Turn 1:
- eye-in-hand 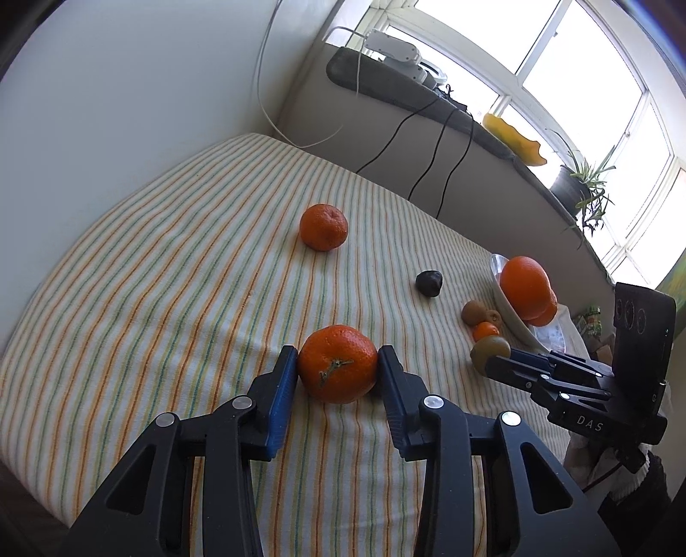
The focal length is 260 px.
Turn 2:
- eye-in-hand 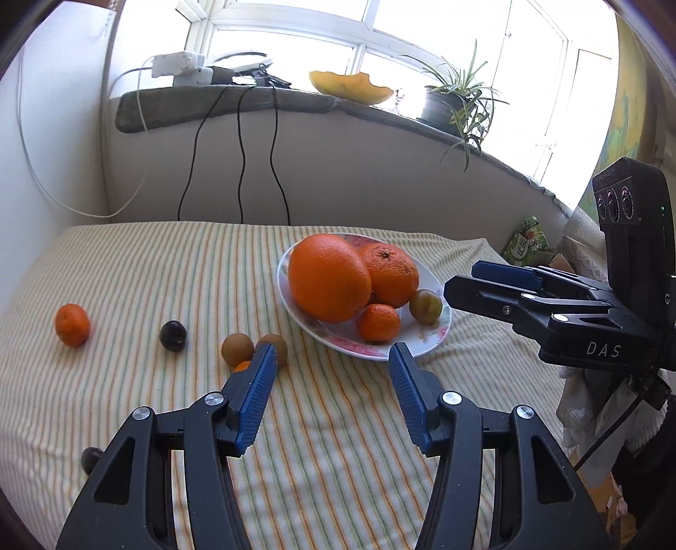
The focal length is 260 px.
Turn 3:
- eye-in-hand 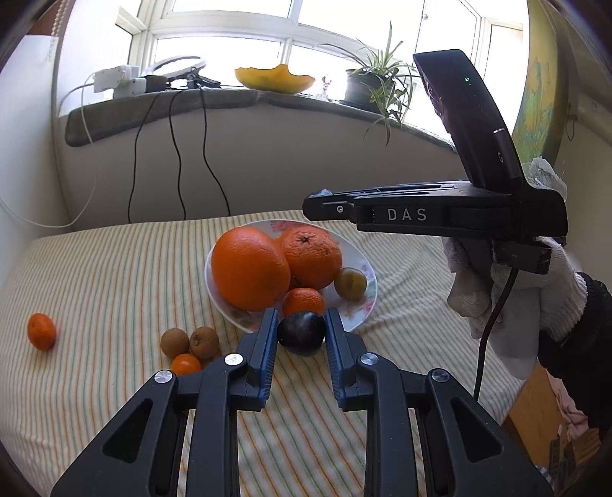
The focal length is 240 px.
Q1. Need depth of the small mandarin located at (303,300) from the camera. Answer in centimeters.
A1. The small mandarin located at (303,300) sits about 20.0 centimetres away.

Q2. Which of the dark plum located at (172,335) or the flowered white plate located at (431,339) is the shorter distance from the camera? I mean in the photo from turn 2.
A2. The dark plum is the nearer one.

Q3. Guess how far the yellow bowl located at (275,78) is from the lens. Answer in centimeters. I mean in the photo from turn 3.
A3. Roughly 37.1 centimetres.

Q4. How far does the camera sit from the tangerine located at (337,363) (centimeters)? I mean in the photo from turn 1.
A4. 10.4 centimetres or so.

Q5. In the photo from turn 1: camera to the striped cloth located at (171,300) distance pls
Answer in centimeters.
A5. The depth is 12.5 centimetres.

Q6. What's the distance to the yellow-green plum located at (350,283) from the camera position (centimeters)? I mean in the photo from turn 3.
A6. 22.2 centimetres.

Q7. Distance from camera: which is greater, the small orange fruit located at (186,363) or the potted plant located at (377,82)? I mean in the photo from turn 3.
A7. The potted plant, it's more distant.

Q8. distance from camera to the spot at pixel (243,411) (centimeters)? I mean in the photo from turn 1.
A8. 7.2 centimetres or so.

